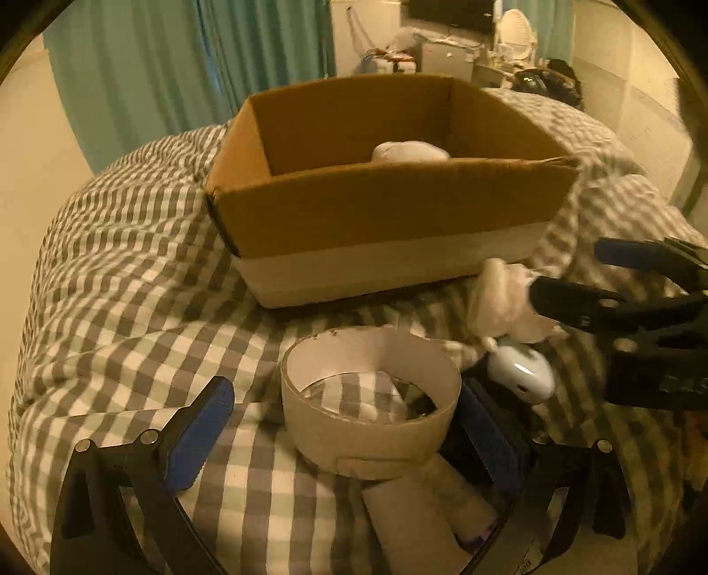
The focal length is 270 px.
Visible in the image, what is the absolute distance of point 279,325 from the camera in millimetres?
179

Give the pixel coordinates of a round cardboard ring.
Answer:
(370, 400)

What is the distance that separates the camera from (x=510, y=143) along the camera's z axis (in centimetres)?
15.4

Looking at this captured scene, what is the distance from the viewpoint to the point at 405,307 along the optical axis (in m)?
0.177

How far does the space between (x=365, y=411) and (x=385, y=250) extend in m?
0.084

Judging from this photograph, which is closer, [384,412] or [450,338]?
[384,412]

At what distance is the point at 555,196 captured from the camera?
12.1 cm

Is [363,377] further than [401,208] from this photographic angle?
Yes

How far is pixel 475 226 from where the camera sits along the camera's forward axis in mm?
134

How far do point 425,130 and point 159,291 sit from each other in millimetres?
299

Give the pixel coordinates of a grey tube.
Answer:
(425,509)

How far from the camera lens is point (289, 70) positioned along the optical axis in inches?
31.18

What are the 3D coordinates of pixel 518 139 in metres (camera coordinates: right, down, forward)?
(0.129, -0.118, 0.143)

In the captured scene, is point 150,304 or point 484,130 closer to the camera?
point 150,304

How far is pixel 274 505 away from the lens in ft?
0.295

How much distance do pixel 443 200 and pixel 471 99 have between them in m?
0.173

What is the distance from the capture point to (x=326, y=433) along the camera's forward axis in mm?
86

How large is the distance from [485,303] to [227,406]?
14.2 cm

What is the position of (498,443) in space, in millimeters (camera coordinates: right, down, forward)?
(49, 46, 68)
